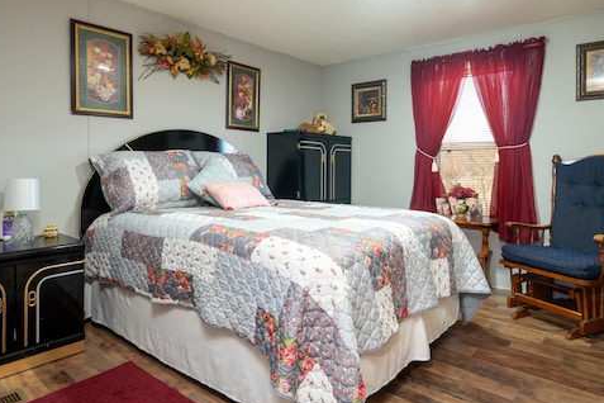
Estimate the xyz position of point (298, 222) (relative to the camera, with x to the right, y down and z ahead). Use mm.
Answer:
(-19, 113, 2185)

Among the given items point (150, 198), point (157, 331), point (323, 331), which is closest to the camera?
point (323, 331)

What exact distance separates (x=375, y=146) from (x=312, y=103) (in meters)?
1.00

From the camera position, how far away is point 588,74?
3178 mm

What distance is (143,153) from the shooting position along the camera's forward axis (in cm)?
295

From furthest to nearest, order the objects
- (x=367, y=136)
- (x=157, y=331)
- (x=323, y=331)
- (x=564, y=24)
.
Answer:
1. (x=367, y=136)
2. (x=564, y=24)
3. (x=157, y=331)
4. (x=323, y=331)

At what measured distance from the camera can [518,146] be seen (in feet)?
11.6

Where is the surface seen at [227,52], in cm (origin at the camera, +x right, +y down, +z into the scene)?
(-73, -147, 382)

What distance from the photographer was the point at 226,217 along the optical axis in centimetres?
230

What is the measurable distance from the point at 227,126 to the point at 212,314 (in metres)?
2.41

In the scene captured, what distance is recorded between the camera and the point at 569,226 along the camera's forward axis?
305cm

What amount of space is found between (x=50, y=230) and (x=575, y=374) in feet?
10.5

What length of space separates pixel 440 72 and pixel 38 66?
11.3 feet

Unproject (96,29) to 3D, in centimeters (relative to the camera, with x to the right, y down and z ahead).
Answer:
(-152, -127, 289)

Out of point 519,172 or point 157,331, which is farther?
point 519,172

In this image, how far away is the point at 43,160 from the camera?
8.88 ft

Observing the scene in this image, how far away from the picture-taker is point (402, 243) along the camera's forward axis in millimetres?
2020

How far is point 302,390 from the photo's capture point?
1468 millimetres

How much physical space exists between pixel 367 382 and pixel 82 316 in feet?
5.74

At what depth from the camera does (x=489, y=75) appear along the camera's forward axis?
3640 millimetres

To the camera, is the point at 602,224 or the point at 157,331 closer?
the point at 157,331

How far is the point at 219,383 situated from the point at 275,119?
305cm

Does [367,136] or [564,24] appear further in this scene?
[367,136]
